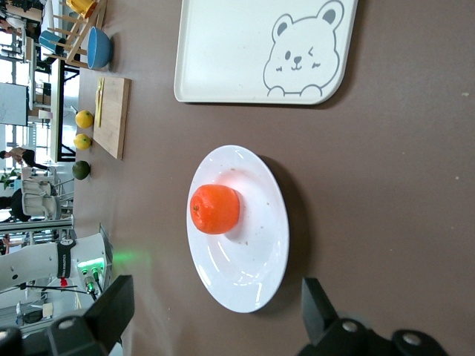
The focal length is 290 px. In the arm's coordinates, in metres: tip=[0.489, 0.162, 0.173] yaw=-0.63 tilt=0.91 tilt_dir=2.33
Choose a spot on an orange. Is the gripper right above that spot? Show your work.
Orange: pixel (215, 209)
Where the gripper would land: (371, 242)
Error right in the picture ≈ -0.193 m
Error up in the picture ≈ 0.025 m
Picture right, in the arm's axes = (cos(yaw), sin(yaw)) = (cos(-0.63), sin(-0.63)) = (0.808, -0.589)
Picture up, in the arm's axes = (-sin(yaw), cos(yaw)) = (0.589, 0.808)
Move = error right · picture right + error up · picture up = -0.193 · (0.808, -0.589) + 0.025 · (0.589, 0.808) = (-0.141, 0.134) m
Target = tip + move = (0.489, 0.162) + (-0.141, 0.134) = (0.348, 0.296) m
Distance to move = √((-0.141)² + 0.134²) = 0.195 m
Lined up (within 0.02 m)? 0.195 ≥ 0.02, so no
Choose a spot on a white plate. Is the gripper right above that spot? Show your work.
White plate: pixel (253, 260)
Where the gripper would land: (371, 242)
Error right in the picture ≈ -0.165 m
Error up in the picture ≈ -0.046 m
Picture right, in the arm's axes = (cos(yaw), sin(yaw)) = (cos(-0.63), sin(-0.63)) = (0.808, -0.589)
Picture up, in the arm's axes = (-sin(yaw), cos(yaw)) = (0.589, 0.808)
Move = error right · picture right + error up · picture up = -0.165 · (0.808, -0.589) + (-0.046) · (0.589, 0.808) = (-0.160, 0.060) m
Target = tip + move = (0.489, 0.162) + (-0.160, 0.060) = (0.329, 0.222) m
Distance to move = √((-0.160)² + 0.060²) = 0.171 m
Lined up (within 0.02 m)? 0.171 ≥ 0.02, so no
